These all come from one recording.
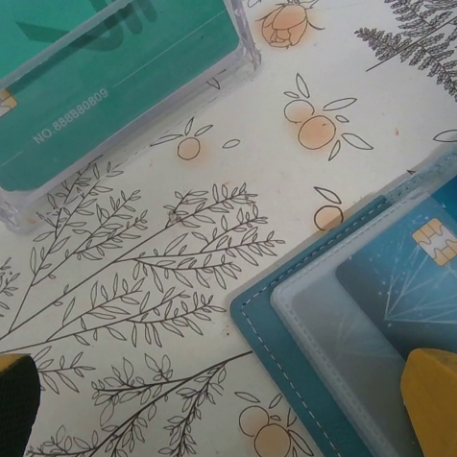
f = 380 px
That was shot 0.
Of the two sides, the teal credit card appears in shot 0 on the right.
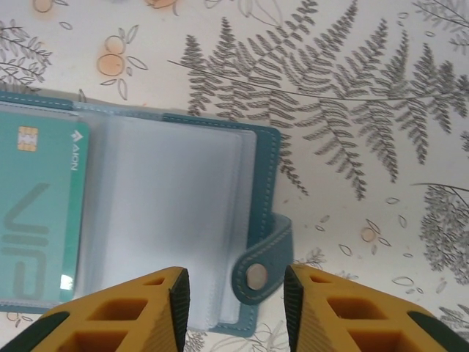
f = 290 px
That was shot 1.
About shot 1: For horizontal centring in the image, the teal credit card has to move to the right.
